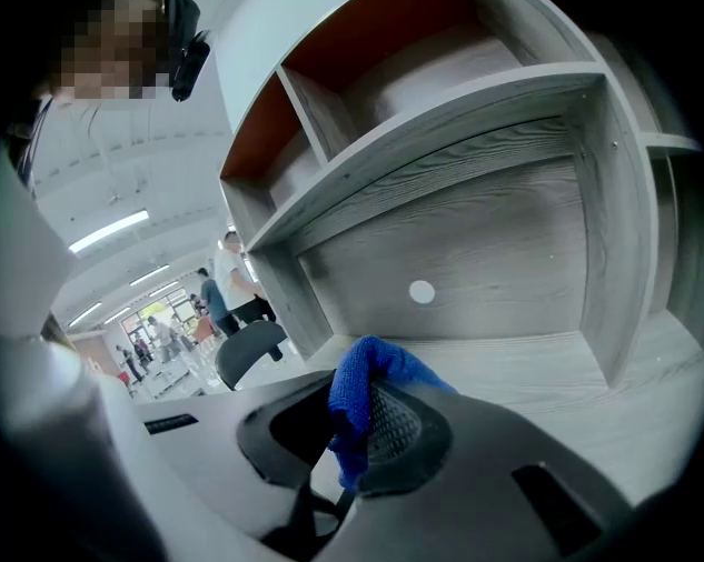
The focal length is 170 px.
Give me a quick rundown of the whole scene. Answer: A wrist-style camera looks past a gripper at a pale grey wood-grain desk or shelf unit with open compartments. On the left is a big bright room with strip lights on the ceiling, a dark chair and several people in the background. Someone's blurred-out face is at the top left.
Would you say the spot at (x=392, y=176) or the spot at (x=280, y=370) is farther from the camera? Answer: the spot at (x=280, y=370)
Looking at this photo, what's the depth of the spot at (x=468, y=282)? Measure in centimetres. Answer: roughly 25.6 centimeters
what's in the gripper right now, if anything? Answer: It's holding a blue cloth between its jaws.
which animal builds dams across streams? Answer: The beaver
Find the depth of the cloth at pixel (x=357, y=409). Measure in centimetres. Answer: roughly 7.2 centimeters
